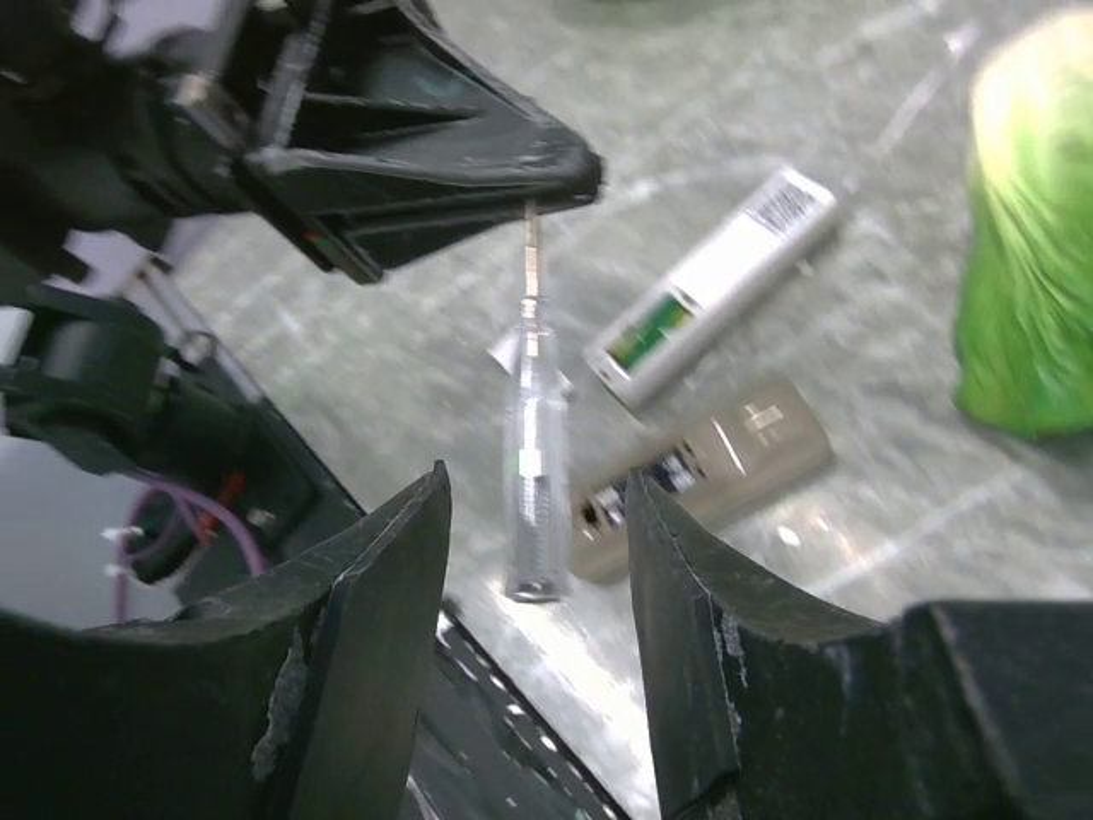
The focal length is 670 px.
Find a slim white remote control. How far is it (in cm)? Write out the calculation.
Location: (779, 222)
Edge pixels: (605, 385), (822, 187)
Apparent size = √((822 − 605)² + (385 − 187)²) = 294 px
Real size ≈ 15.0 cm
Distance = focal length × real size ÷ apparent size = 670 × 15.0 ÷ 294 = 34.2 cm
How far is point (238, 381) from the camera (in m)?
0.508
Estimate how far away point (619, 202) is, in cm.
42.5
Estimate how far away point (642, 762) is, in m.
0.281
